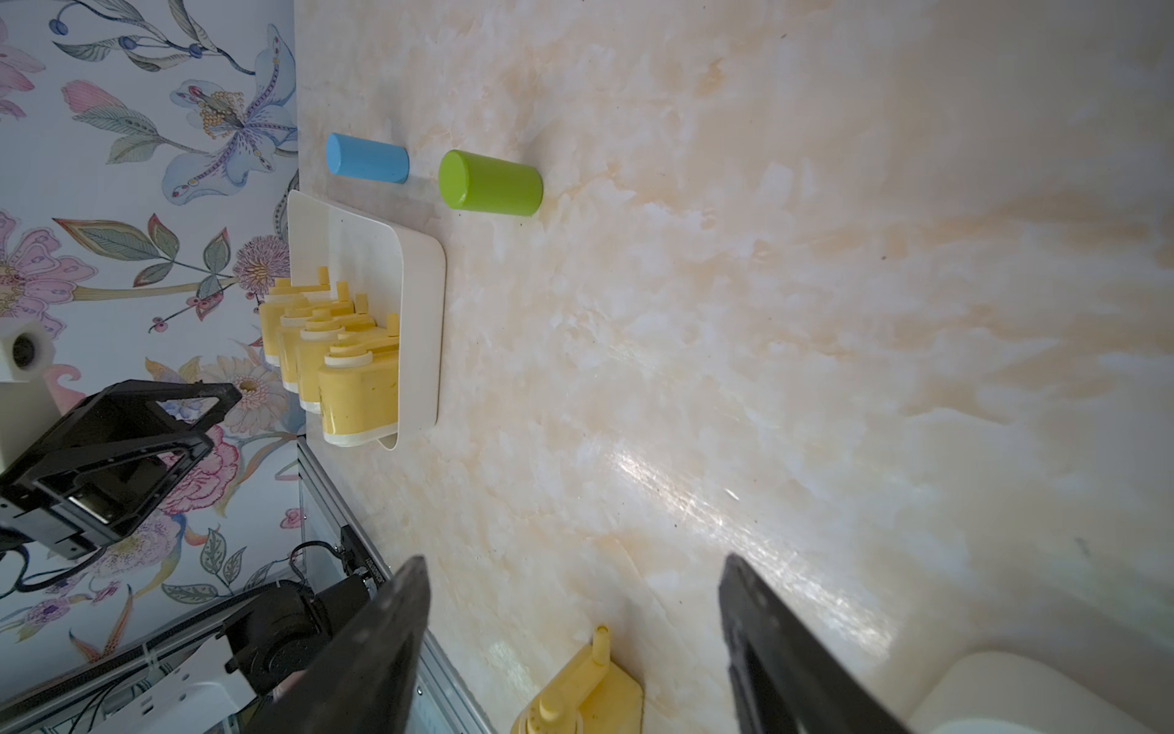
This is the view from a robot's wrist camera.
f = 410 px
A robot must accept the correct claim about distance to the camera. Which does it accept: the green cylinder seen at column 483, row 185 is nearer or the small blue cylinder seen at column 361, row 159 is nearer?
The green cylinder is nearer

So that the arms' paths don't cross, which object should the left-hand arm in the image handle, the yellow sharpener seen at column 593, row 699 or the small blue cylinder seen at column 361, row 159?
The small blue cylinder

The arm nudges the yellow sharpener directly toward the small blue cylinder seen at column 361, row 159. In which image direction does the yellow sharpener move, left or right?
Left

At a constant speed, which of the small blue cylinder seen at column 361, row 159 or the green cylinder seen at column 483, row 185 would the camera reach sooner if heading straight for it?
The green cylinder

